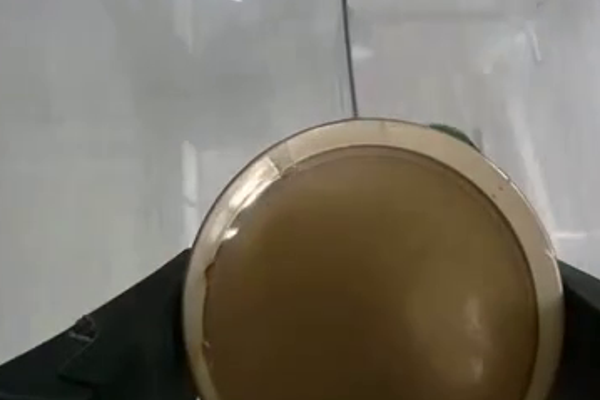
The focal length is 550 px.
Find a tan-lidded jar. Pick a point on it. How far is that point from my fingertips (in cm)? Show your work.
Where the fingertips would meet: pixel (372, 280), depth ≈ 10.9 cm
Tan-lidded jar: pixel (373, 312), depth ≈ 8.3 cm
Ahead = object depth - fingertip depth = 8.3 - 10.9 = -2.6 cm
Right of the fingertips ≈ -0.2 cm
Down from the fingertips ≈ 0.0 cm
Distance = √(ahead² + right² + down²) = √((-2.6)² + (-0.2)² + 0.0²) = 2.6 cm
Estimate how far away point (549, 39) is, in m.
0.394
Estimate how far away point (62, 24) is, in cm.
36.9
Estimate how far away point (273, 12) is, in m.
0.383
